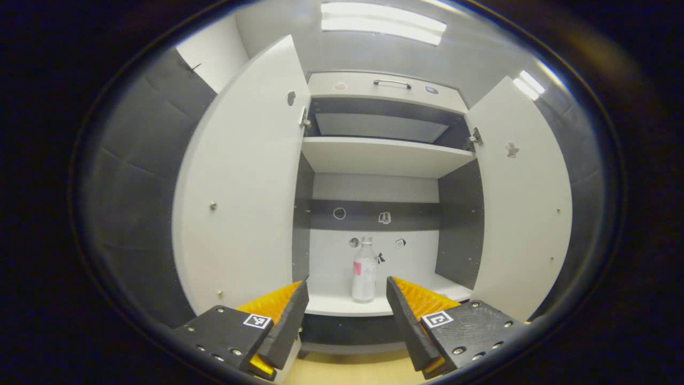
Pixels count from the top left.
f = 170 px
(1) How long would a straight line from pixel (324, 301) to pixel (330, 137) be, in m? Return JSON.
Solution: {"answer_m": 0.500}
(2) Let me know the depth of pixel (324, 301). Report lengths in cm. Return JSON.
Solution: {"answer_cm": 37.8}
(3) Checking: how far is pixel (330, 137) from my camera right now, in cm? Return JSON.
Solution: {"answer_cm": 42.3}
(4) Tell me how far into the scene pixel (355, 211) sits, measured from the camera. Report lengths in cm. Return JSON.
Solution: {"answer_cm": 64.8}
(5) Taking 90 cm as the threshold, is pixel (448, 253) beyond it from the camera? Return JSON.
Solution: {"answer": false}
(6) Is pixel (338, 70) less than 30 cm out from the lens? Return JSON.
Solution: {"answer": false}
